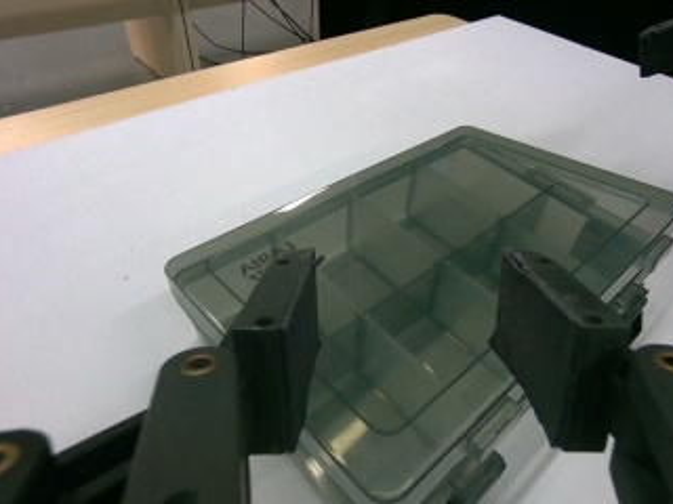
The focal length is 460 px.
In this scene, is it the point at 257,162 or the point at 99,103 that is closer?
the point at 257,162

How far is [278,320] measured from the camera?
76 mm

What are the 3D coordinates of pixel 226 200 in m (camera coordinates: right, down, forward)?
(-0.087, -0.041, 0.373)

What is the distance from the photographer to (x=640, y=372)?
6.3 centimetres

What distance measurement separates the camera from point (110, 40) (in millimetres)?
1651

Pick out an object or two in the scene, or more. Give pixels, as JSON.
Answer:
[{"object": "box", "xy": [434, 200]}]

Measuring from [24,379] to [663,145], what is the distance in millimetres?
532

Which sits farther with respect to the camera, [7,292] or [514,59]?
[514,59]

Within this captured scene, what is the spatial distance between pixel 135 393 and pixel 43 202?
287 mm

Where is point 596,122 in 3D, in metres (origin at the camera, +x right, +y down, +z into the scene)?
(0.257, -0.128, 0.430)

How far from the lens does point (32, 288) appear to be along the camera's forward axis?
1.168ft

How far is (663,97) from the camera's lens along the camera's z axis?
18.01 inches

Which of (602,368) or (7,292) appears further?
(7,292)

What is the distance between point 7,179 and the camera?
51.3cm

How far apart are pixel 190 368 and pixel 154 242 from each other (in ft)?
1.027

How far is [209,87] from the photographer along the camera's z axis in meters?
0.700

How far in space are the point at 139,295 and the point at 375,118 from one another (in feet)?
0.808

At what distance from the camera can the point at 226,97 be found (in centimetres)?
53.7
